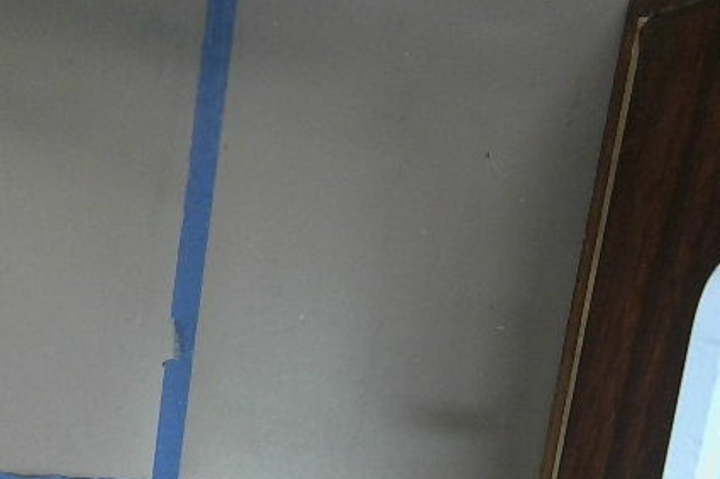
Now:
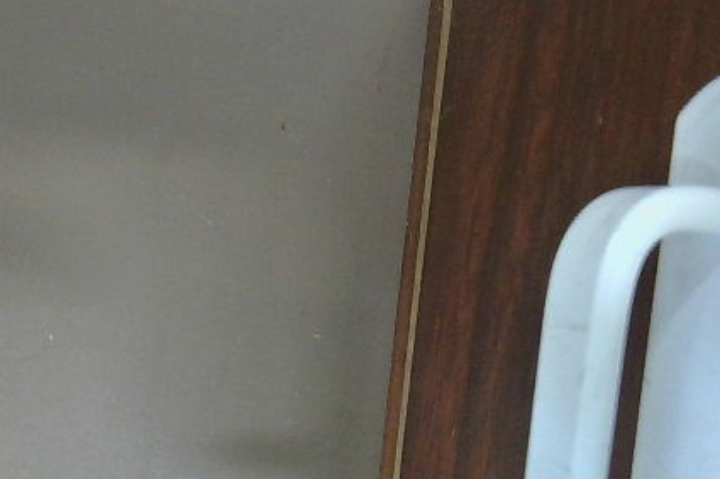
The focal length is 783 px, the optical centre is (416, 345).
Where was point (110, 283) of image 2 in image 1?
[347, 277]
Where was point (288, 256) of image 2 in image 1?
[483, 261]
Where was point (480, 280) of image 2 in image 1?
[645, 291]
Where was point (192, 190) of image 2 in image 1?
[412, 205]
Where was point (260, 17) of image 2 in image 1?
[475, 67]
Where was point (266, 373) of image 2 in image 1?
[459, 355]
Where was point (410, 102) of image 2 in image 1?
[595, 134]
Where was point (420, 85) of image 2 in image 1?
[605, 119]
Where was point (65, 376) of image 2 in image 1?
[308, 346]
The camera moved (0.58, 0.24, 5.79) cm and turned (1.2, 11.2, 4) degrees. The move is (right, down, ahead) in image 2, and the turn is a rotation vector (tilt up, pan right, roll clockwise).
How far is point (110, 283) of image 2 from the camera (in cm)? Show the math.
Match in image 1: (347, 277)
Lens distortion: small
With the camera's turn undone = (347, 277) rotated by (-1.2, -11.2, -4) degrees = (184, 302)
Parallax in x = 184 - 110 = 74 px
Pixels from centre = 184 - 416 = -232 px
Depth = (focal length * move right - pixels from centre * move ahead) / parallax = (783 * 0.58 - (-232) * 5.79) / 74 = (454.14 - (-1343.28)) / 74 = 1797.42 / 74 = 24.3 cm
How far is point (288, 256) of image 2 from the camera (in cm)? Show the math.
Match in image 1: (483, 261)
Lens distortion: small
With the camera's turn undone = (483, 261) rotated by (-1.2, -11.2, -4) degrees = (324, 278)
Parallax in x = 324 - 288 = 36 px
Pixels from centre = 324 - 416 = -92 px
Depth = (focal length * move right - pixels from centre * move ahead) / parallax = (783 * 0.58 - (-92) * 5.79) / 36 = (454.14 - (-532.68)) / 36 = 986.82 / 36 = 27.4 cm
